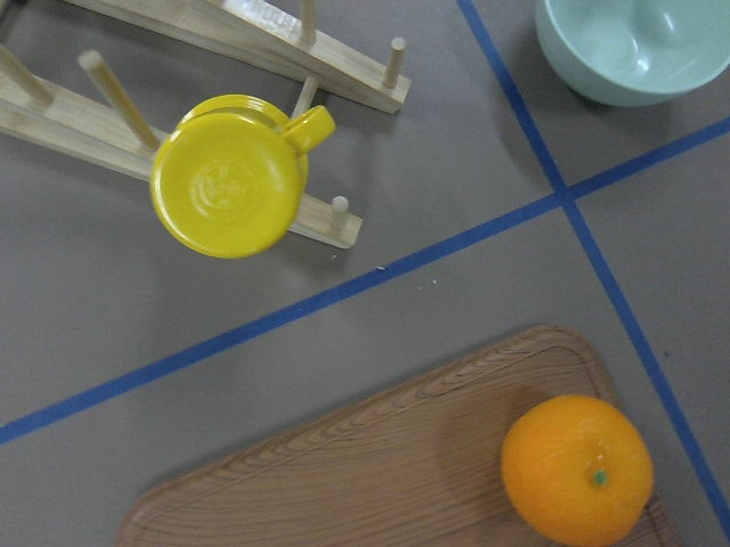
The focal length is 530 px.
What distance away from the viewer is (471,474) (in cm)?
30.6

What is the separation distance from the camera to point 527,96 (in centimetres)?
37.2

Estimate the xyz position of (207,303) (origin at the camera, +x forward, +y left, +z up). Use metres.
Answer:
(0.326, 0.097, -0.017)

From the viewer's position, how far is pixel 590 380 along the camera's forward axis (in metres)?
0.326

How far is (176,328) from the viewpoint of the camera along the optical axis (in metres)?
0.322

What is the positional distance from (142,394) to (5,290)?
105 mm

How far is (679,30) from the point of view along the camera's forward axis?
1.171 feet

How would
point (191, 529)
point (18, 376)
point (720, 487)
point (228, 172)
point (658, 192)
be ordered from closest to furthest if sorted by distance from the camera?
point (228, 172) < point (191, 529) < point (18, 376) < point (720, 487) < point (658, 192)

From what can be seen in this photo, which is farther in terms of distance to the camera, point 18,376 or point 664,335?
point 664,335

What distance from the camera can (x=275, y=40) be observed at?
12.59 inches

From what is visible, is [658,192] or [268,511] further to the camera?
[658,192]

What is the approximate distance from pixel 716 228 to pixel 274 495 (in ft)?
1.123

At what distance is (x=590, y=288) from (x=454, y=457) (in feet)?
0.470

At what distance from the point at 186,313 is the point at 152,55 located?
0.177 m

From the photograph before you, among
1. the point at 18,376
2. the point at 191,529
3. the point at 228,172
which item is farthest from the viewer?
the point at 18,376

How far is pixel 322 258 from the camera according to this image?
13.31 inches

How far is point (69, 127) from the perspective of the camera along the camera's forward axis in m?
0.279

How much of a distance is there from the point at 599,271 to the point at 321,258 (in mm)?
185

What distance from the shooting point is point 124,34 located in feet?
1.162

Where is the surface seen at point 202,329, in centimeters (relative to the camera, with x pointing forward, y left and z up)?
(32.3, 9.9, -3.3)

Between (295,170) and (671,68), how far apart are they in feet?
0.909

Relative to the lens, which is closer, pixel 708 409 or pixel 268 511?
pixel 268 511

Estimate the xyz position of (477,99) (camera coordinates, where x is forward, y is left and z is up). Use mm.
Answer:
(368, -78, 123)
